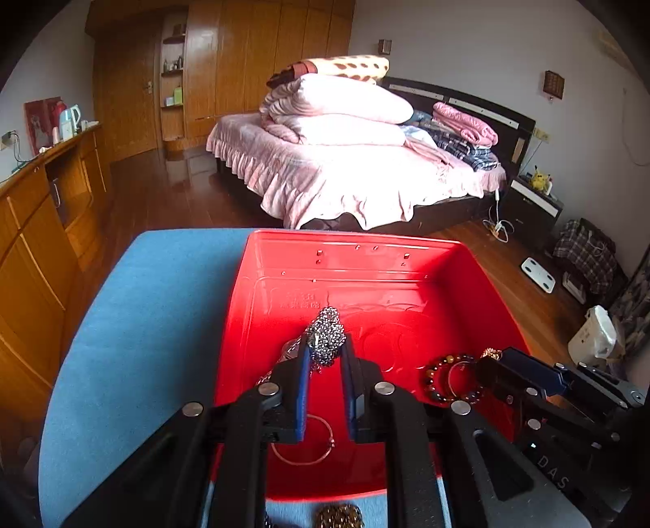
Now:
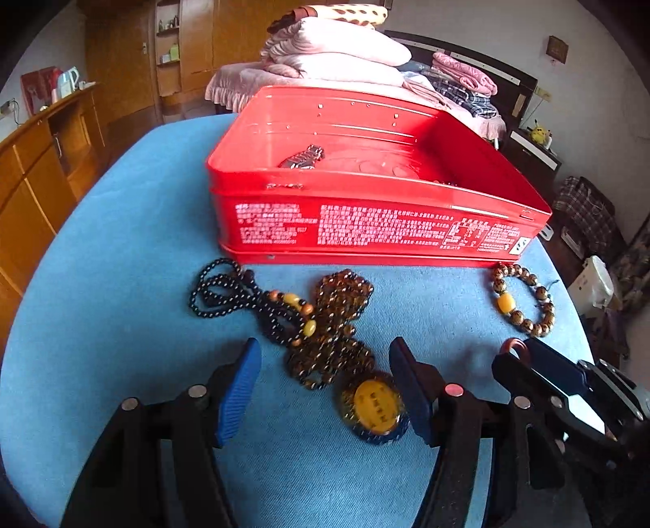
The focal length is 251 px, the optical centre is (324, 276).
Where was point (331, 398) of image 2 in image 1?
out of view
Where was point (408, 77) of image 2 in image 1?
[409, 134]
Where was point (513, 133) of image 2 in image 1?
[513, 182]
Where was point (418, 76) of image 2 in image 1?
[419, 132]
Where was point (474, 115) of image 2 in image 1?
[476, 169]
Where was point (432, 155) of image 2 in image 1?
[442, 294]
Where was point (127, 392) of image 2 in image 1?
out of view
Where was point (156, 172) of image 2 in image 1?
[146, 333]
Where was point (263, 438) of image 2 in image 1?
out of view
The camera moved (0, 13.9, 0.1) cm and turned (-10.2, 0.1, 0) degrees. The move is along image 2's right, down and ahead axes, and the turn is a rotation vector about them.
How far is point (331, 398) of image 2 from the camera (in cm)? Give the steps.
In image 1: out of view, so can't triangulate
Depth ~ 11.1 cm
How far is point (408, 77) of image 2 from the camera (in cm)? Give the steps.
In image 1: (409, 134)
Lens distortion: too large to triangulate
Depth ~ 110.2 cm
